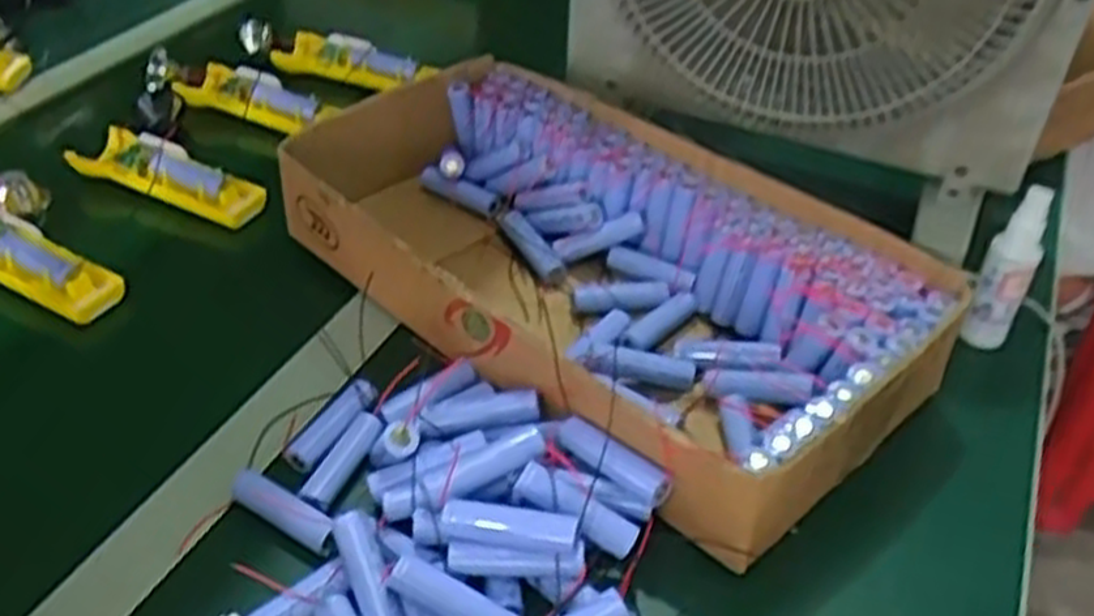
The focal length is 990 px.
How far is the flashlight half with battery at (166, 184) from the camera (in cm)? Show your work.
Opposite edges: (65, 149), (254, 218)
True span ≈ 15.6 cm
Apparent span = √((254 - 65)² + (218 - 149)²) = 201 px
Distance from the camera = focal length · true span / apparent span = 990 · 15.6 / 201 = 76.8 cm
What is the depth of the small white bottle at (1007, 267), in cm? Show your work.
Opposite edges: (1044, 186), (973, 347)
True span ≈ 11.4 cm
Apparent span = √((1044 - 973)² + (347 - 186)²) = 176 px
Distance from the camera = focal length · true span / apparent span = 990 · 11.4 / 176 = 64.1 cm
